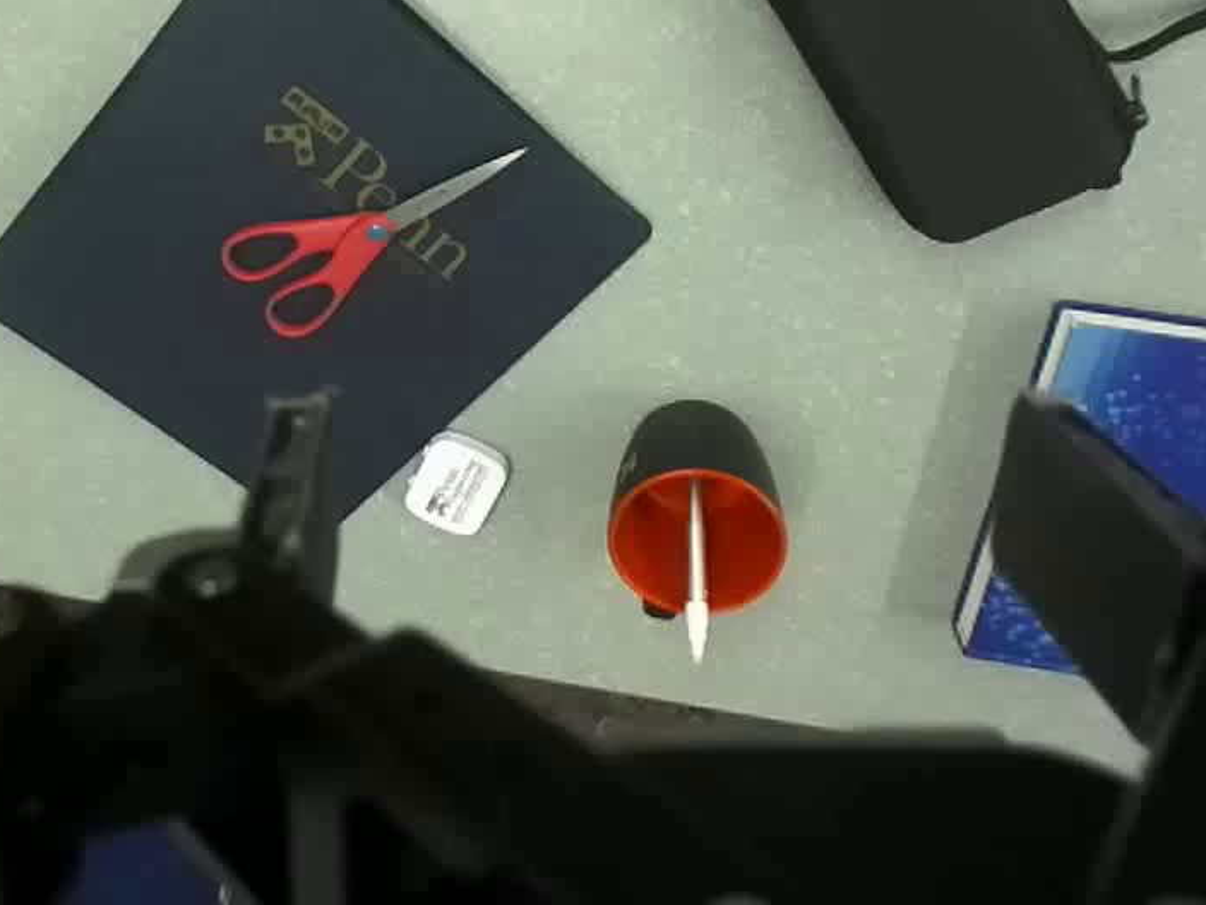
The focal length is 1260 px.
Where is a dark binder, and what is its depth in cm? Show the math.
Location: (292, 101)
Edges: (115, 87), (471, 404)
Apparent span = √((471 - 115)² + (404 - 87)²) = 477 px
Actual span ≈ 26.3 cm
Depth = focal length · actual span / apparent span = 1260 · 26.3 / 477 = 69.5 cm
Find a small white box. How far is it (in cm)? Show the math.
Location: (456, 484)
Edges: (416, 463), (497, 504)
Apparent span = √((497 - 416)² + (504 - 463)²) = 91 px
Actual span ≈ 5.3 cm
Depth = focal length · actual span / apparent span = 1260 · 5.3 / 91 = 73.4 cm
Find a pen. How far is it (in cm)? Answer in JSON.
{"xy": [696, 573], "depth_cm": 65.3}
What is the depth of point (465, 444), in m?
0.729
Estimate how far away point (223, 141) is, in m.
0.659
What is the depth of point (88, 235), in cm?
69.7
